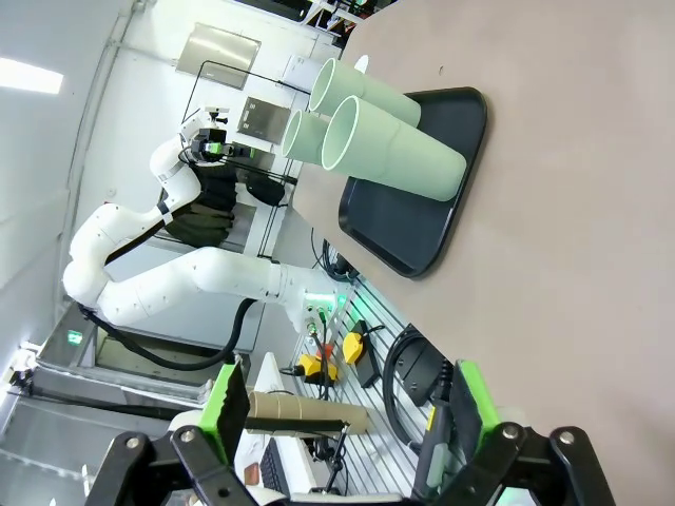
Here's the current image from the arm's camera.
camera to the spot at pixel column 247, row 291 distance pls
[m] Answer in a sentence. The estimated depth of the spot at pixel column 247, row 291 from the camera is 0.934 m.
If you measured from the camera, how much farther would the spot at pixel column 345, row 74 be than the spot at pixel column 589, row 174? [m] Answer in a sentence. The difference in camera distance, the spot at pixel column 345, row 74 minus the spot at pixel column 589, row 174, is 0.206 m.
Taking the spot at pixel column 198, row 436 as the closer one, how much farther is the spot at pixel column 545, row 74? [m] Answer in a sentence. The difference in camera distance, the spot at pixel column 545, row 74 minus the spot at pixel column 198, row 436, is 0.240 m.
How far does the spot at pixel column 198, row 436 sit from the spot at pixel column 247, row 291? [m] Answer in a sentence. The estimated distance from the spot at pixel column 198, row 436 to the spot at pixel column 247, row 291 is 0.858 m.
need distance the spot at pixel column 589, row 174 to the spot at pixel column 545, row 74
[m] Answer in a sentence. The straight-line distance between the spot at pixel column 589, row 174 and the spot at pixel column 545, row 74 is 0.140 m.
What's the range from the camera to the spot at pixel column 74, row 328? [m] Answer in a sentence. The scene depth at the spot at pixel column 74, row 328 is 3.935 m.
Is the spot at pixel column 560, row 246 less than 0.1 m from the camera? No
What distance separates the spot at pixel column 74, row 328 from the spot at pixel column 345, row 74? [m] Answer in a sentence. Taking depth into account, the spot at pixel column 74, row 328 and the spot at pixel column 345, row 74 are 4.886 m apart.
